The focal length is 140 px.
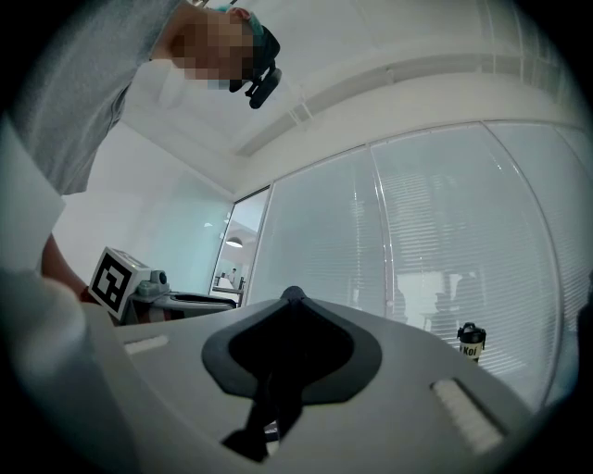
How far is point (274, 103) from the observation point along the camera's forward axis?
1.548m

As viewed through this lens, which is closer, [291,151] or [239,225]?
[291,151]

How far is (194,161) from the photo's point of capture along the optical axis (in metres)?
1.674

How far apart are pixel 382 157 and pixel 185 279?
8.165ft

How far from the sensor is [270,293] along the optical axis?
1.062m

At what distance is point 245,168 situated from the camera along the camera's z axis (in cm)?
235.7

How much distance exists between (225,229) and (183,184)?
34.99 inches

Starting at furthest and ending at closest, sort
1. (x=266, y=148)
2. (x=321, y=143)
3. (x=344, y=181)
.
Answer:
(x=266, y=148) → (x=321, y=143) → (x=344, y=181)

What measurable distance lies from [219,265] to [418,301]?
88.54 inches

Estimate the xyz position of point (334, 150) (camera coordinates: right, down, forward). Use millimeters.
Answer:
(367, -807, 1225)

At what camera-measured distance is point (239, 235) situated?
210.3cm

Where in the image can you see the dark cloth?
[288,351]

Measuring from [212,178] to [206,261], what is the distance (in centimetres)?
127.2

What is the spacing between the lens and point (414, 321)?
476 millimetres

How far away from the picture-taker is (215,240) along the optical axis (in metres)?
1.899

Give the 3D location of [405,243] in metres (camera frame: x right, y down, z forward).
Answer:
(0.584, 0.054, 0.647)

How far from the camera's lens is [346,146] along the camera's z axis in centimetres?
116.3

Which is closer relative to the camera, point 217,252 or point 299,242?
point 299,242
